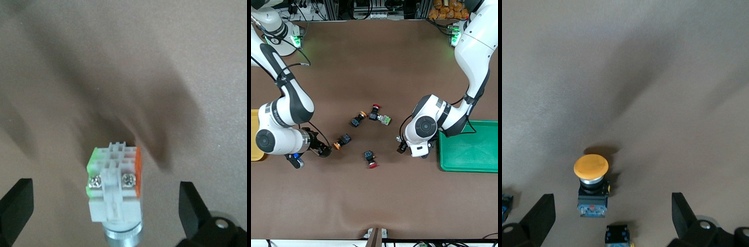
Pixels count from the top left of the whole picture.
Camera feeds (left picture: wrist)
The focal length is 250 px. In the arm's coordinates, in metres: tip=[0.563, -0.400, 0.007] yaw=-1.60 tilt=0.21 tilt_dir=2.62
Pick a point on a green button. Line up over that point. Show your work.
Green button: pixel (115, 192)
Going straight down, the gripper lands at: (106, 195)
Error right in the image ≈ 0.008 m
Error up in the image ≈ 0.018 m
Image right, in the arm's axes = (cos(yaw), sin(yaw)) = (cos(-1.60), sin(-1.60)) = (-0.029, -1.000)
Image up, in the arm's axes = (-sin(yaw), cos(yaw)) = (1.000, -0.029)
Move = error right × image right + error up × image up = 0.008 × (-0.029, -1.000) + 0.018 × (1.000, -0.029) = (0.018, -0.009) m
Target = tip + move = (0.563, -0.400) + (0.018, -0.009) = (0.581, -0.409) m
Distance to move = √(0.018² + (-0.009)²) = 0.02012 m
Lined up before moving (within 0.02 m)? 0.02012 ≥ 0.02, so no
